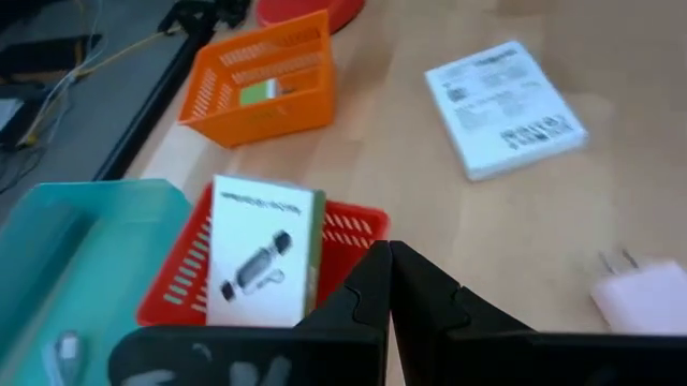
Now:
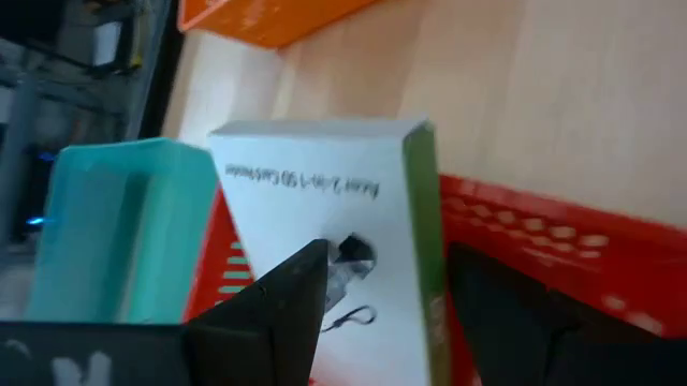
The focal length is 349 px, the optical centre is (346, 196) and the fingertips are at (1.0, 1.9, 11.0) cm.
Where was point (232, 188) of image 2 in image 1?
[221, 204]
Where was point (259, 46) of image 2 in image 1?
[217, 144]
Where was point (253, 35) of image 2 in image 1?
[218, 137]
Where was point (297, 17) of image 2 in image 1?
[249, 130]
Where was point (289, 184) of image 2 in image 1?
[259, 205]
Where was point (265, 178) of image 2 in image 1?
[246, 201]
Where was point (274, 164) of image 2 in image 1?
[252, 195]
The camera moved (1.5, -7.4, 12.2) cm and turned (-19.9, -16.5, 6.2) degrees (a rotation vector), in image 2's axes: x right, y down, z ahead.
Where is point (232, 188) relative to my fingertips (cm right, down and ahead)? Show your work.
In image 1: (221, 204)
Lens distortion: small
Without the rotation = (221, 204) rotated by (19.9, 16.5, -6.2) degrees = (319, 90)
Shift in y = 90 - 188 = -98 px
Pixels from centre = 90 - 196 = -106 px
Depth = (focal length * move down - pixels from centre * move ahead) / shift = (349 * (-7.4) - (-106) * 12.2) / (-98) = (-2582.6 - (-1293.2)) / (-98) = -1289.4 / (-98) = 13.2 cm
Right of the camera = (x - centre x) * depth / focal length = (232 - 346) * 13.2 / 349 = -4.3 cm
Down from the camera = (y - centre y) * depth / focal length = (188 - 196) * 13.2 / 349 = -0.3 cm
Offset = (right, down, depth) - fingertips = (-4.3, -0.3, 13.2) - (1.0, 1.9, 11.0) = (-5.3, -2.2, 2.2) cm
Between the fingers? no
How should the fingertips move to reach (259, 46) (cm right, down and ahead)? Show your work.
In image 1: (217, 144)
Lens distortion: small
Without the rotation = (217, 144) rotated by (19.9, 16.5, -6.2) degrees = (304, 26)
Shift in x = 304 - 259 = 45 px
Pixels from centre = 304 - 346 = -42 px
Depth = (focal length * move right - pixels from centre * move ahead) / shift = (349 * 1.5 - (-42) * 12.2) / 45 = (523.5 - (-512.4)) / 45 = 1035.9 / 45 = 23.0 cm
Right of the camera = (x - centre x) * depth / focal length = (259 - 346) * 23.0 / 349 = -5.7 cm
Down from the camera = (y - centre y) * depth / focal length = (46 - 196) * 23.0 / 349 = -9.9 cm
Offset = (right, down, depth) - fingertips = (-5.7, -9.9, 23.0) - (1.0, 1.9, 11.0) = (-6.7, -11.8, 12.0) cm
Between the fingers? no
